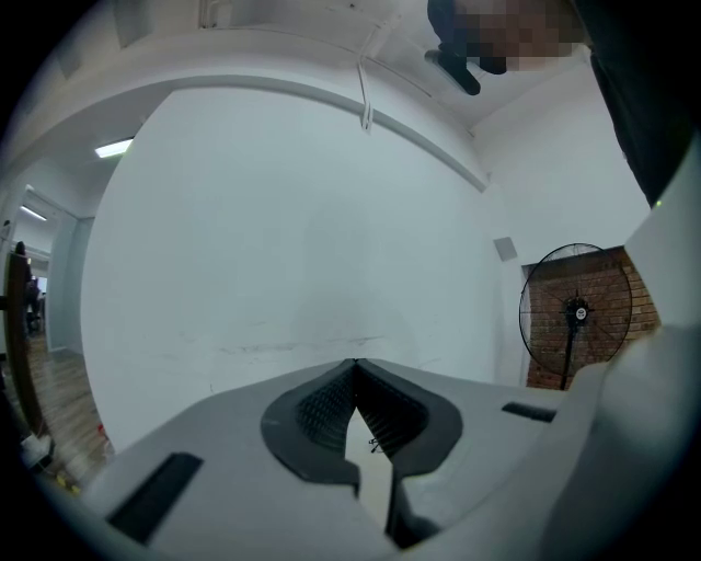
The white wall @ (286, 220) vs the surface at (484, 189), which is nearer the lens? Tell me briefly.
Going with the white wall @ (286, 220).
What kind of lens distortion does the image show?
It shows strong fisheye distortion, with straight edges curving and the corners going dark.
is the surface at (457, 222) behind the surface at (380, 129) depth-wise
Yes
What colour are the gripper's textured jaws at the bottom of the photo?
The jaws are black.
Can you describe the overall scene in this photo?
A wide fisheye view looks out over a pale gripper with dark jaws toward a large, mostly bare wall in an indoor space. A round caged fan stands on the right in front of a brick section, and an opening on the left leads to another area with a wood-look floor. Part of a person, with a pixelated patch, shows at the top right.
